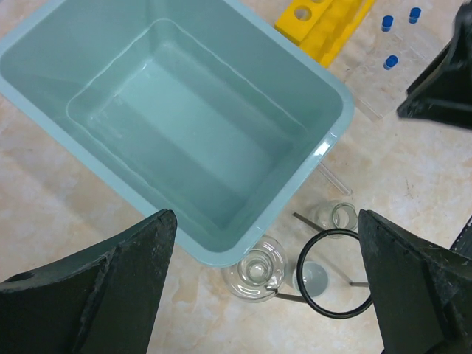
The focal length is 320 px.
Question: Suppose a check flags an error unless the blue cap at column 391, row 62 sits left of the gripper from the camera's view. Would the check pass?
[A] yes
[B] no
Answer: [B]

Question: Would a rightward sideways sweep of the gripper, in the camera's view, be the direction that could clip the blue cap at column 391, row 62?
[A] yes
[B] no
Answer: [A]

Question: Which half of the picture (left or right) would you mask so that the part of the yellow holed rack at column 309, row 14 disappears?
[A] left
[B] right
Answer: [B]

